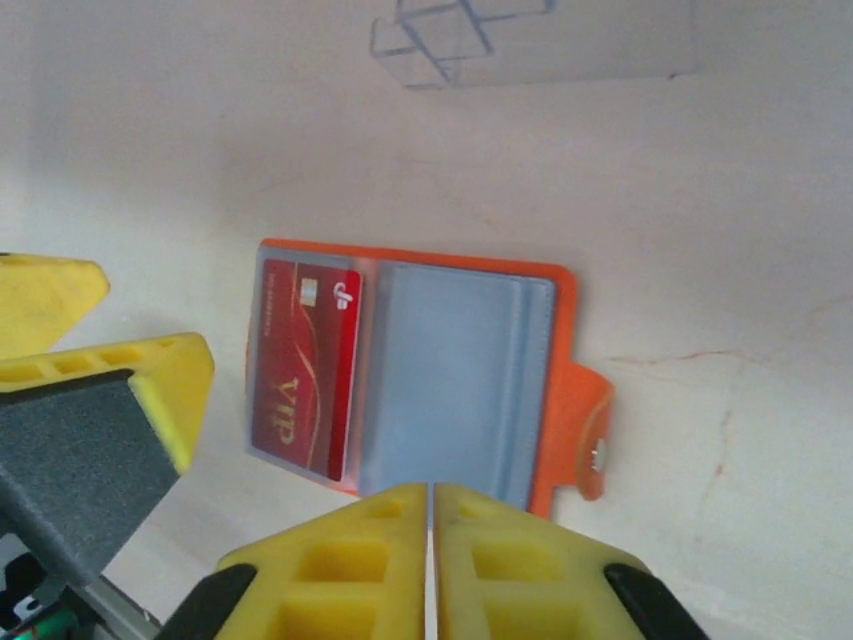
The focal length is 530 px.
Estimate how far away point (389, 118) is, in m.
0.20
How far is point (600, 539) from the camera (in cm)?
17.3
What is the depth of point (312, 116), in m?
0.22
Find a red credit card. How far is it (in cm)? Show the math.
Location: (309, 300)
Endpoints: (294, 463), (313, 264)
Size in pixels = sqrt((313 - 294)^2 + (463 - 264)^2) = 200 px
Physical size ≈ 8.5 cm
Depth = focal length * physical size / size in pixels = 530 * 8.5 / 200 = 22.5 cm
